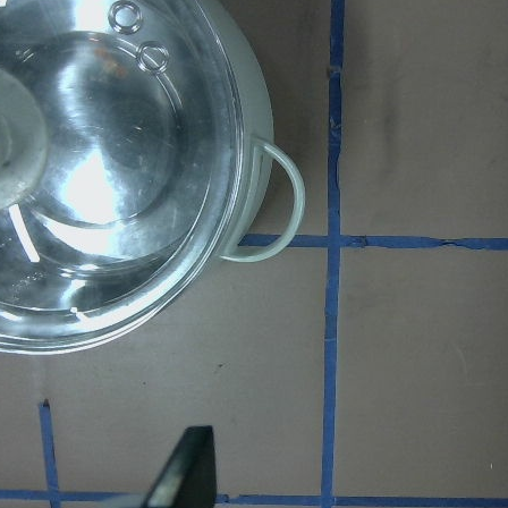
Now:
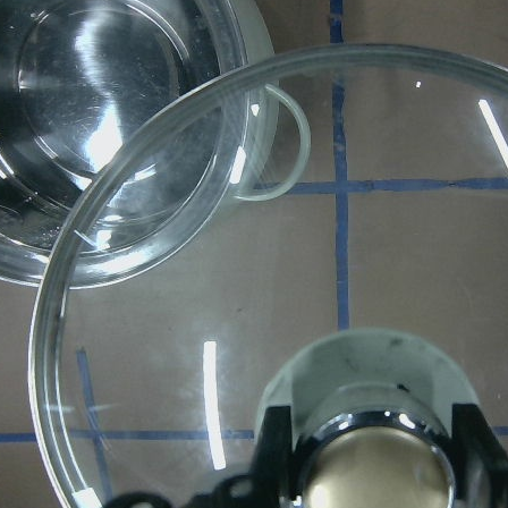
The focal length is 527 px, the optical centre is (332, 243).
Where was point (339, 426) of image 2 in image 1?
out of view
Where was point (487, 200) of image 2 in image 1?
[484, 260]
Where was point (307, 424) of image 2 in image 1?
moved
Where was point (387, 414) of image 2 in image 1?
moved
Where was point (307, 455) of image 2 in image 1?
moved
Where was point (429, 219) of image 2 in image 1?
[424, 278]
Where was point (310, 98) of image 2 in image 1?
[305, 149]
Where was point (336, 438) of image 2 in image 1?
moved
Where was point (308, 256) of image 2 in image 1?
[297, 312]
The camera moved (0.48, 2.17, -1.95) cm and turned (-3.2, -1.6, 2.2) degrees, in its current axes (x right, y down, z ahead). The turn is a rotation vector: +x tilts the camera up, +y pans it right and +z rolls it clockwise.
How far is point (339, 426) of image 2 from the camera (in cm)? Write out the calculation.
Match in image 1: out of view, so can't triangulate
Estimated depth: about 13.2 cm
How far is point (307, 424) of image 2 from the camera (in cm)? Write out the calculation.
Match in image 1: it moved, so can't triangulate
Estimated depth: about 14.1 cm
